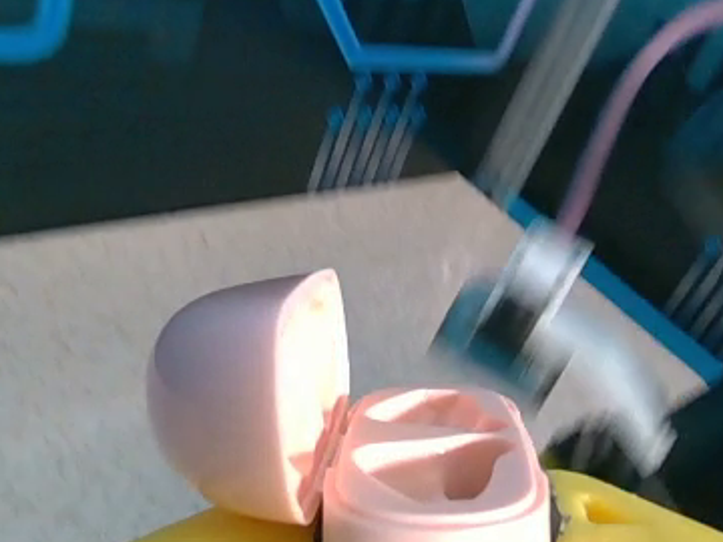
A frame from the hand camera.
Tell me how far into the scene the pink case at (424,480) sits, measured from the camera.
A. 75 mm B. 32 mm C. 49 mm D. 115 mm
A. 75 mm
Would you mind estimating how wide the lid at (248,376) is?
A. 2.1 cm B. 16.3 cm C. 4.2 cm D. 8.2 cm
A. 2.1 cm
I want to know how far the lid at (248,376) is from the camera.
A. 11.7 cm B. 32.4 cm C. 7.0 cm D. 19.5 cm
C. 7.0 cm
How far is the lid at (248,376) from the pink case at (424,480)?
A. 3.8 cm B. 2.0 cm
B. 2.0 cm
